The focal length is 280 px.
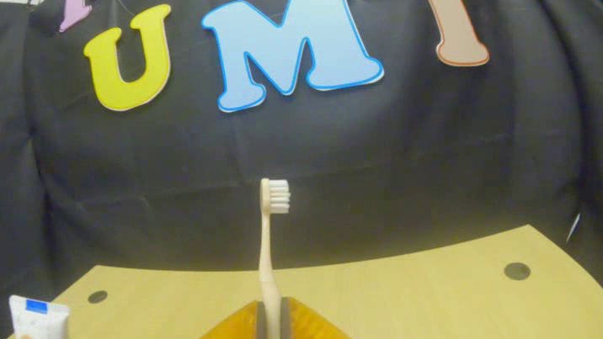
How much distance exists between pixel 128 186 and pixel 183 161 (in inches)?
8.10

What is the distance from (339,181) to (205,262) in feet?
1.397

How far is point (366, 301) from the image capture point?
0.370 metres

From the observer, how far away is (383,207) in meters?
0.556

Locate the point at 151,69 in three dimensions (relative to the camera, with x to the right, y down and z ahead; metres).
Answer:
(-0.384, -0.310, 0.587)

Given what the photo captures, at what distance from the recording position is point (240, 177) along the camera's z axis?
0.592 m

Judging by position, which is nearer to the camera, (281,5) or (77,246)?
(281,5)

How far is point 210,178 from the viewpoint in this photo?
60.3 cm

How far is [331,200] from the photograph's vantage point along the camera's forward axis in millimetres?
568

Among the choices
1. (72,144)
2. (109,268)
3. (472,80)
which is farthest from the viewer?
(72,144)

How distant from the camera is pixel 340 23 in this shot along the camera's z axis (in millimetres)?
485

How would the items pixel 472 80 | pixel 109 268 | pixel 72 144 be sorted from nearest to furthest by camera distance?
pixel 472 80
pixel 109 268
pixel 72 144

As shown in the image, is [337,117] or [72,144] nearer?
[337,117]

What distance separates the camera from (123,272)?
499 millimetres

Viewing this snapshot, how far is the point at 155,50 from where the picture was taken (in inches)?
22.65

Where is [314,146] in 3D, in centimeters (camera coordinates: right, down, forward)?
(2.7, -5.3, 55.2)

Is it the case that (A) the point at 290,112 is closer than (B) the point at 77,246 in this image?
Yes

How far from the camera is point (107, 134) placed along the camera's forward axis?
2.031ft

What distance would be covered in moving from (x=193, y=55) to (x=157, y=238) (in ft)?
1.841

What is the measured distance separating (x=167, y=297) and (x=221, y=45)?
627mm

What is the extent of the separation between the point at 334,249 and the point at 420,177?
26.2 centimetres

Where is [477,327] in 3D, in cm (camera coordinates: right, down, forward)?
(25.3, 23.5, 24.8)

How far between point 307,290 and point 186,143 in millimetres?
459
